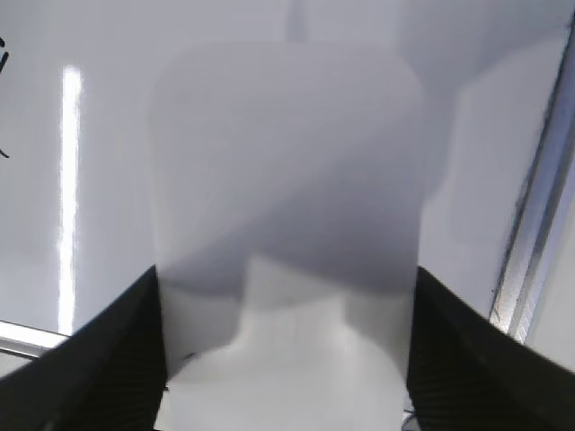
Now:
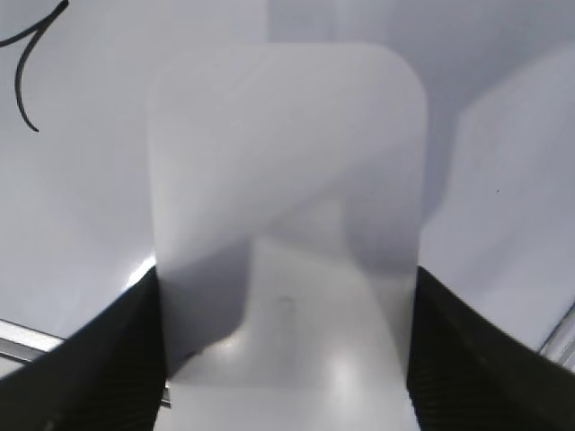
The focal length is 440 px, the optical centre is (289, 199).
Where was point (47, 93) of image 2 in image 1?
[11, 127]
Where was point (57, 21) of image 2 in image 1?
[7, 70]
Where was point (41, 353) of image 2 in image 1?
[49, 351]
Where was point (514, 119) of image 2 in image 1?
[393, 57]
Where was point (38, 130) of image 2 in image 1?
[10, 158]
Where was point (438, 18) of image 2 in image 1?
out of view
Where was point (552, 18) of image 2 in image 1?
out of view
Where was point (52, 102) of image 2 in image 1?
[16, 133]
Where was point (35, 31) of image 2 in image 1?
out of view
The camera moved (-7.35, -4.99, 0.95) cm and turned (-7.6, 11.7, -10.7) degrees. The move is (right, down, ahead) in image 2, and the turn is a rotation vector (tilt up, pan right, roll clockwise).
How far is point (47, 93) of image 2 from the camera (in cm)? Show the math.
Same point in image 1: (11, 127)
Lens distortion: small
Without the rotation = (11, 127) rotated by (7.6, -11.7, 10.7) degrees = (-122, -25)
Shift in x = -122 − 47 = -169 px
Pixels from centre = -122 − 289 = -411 px
Depth = (focal length × move right − pixels from centre × move ahead) ÷ shift = (440 × (-7.35) − (-411) × 0.95) ÷ (-169) = (-3234 − (-390.45)) ÷ (-169) = -2843.55 ÷ (-169) = 16.8 cm
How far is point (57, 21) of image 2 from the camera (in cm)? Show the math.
Same point in image 1: (7, 70)
Lens distortion: small
Without the rotation = (7, 70) rotated by (7.6, -11.7, 10.7) degrees = (-122, -100)
Shift in x = -122 − 57 = -179 px
Pixels from centre = -122 − 289 = -411 px
Depth = (focal length × move right − pixels from centre × move ahead) ÷ shift = (440 × (-7.35) − (-411) × 0.95) ÷ (-179) = (-3234 − (-390.45)) ÷ (-179) = -2843.55 ÷ (-179) = 15.9 cm
